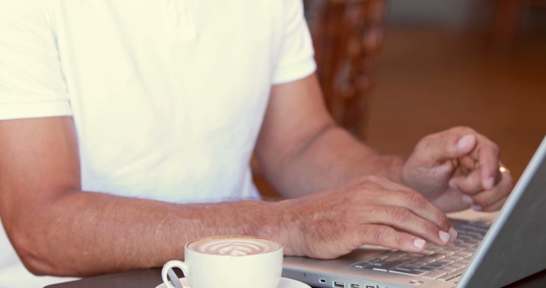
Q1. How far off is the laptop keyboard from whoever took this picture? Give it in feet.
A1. It's 4.2 ft away.

